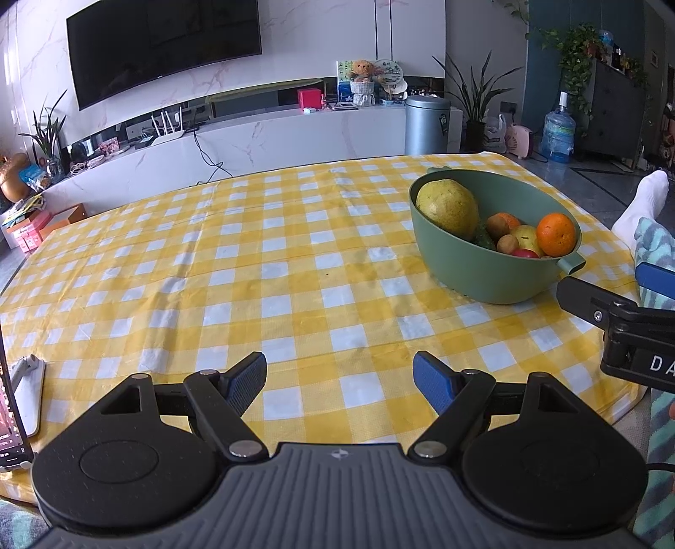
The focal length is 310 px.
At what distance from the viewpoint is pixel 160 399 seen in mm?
79

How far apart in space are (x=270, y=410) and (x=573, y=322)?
0.306 metres

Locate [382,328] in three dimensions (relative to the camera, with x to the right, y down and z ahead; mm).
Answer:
(39, 41, 279)

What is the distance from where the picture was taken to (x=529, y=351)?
0.245 metres

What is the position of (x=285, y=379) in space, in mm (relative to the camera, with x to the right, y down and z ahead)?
(-43, 78, 243)

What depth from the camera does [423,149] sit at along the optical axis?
1.559 m

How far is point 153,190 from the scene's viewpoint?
61.34 inches

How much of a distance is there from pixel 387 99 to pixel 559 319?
1831mm

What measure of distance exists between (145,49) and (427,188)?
1.907 m

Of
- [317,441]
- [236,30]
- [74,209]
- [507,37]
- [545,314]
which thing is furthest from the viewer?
[507,37]

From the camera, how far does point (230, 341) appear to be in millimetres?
276

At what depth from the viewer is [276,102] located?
1675 mm

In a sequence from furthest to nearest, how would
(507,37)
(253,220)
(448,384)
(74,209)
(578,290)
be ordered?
(507,37)
(74,209)
(253,220)
(578,290)
(448,384)

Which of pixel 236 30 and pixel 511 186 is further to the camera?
pixel 236 30

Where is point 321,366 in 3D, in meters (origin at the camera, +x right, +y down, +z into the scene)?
(-0.014, 0.069, 0.252)

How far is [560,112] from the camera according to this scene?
1670 millimetres

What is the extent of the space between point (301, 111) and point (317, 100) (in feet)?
0.403

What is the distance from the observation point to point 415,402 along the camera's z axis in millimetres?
222

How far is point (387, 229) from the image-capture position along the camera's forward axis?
0.404 meters

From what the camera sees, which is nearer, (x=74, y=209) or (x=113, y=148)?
(x=74, y=209)

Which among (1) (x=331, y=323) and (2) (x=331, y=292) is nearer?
(1) (x=331, y=323)

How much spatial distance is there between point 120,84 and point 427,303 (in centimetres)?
203.6

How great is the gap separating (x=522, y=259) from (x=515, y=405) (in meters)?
0.174
